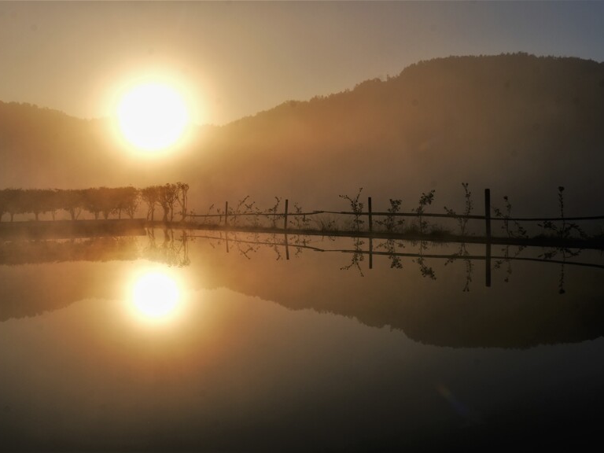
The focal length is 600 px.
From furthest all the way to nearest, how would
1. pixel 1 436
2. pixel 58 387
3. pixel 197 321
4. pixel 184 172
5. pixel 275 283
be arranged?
pixel 184 172, pixel 275 283, pixel 197 321, pixel 58 387, pixel 1 436

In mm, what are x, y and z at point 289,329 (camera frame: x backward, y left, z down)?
(-6800, 150, 1168)

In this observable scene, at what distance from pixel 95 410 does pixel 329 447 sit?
167 cm

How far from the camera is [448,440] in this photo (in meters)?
3.55

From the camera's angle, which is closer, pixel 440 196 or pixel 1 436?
pixel 1 436

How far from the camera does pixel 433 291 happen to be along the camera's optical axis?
9.52 m

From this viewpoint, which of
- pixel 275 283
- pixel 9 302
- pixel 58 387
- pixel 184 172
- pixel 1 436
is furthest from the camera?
pixel 184 172

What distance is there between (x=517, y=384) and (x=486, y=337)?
165 centimetres

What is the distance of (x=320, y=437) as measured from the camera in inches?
142

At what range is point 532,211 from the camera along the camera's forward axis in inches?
1929

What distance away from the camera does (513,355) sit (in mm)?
5567

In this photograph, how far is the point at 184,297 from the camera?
363 inches

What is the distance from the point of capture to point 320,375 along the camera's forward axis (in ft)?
16.0

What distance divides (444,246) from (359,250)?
2.64m

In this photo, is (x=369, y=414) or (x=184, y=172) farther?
(x=184, y=172)

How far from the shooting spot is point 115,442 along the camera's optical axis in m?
3.55

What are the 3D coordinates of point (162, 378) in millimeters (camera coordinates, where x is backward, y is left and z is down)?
(-4817, 1140, 1243)

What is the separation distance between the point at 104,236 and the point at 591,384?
90.9 feet

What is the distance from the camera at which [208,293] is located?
9.62 m

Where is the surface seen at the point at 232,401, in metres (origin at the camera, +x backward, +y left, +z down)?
(-4.22, 0.50, 1.24)

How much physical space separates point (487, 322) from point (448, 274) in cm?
465

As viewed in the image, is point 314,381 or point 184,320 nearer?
point 314,381

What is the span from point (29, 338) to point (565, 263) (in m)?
10.9
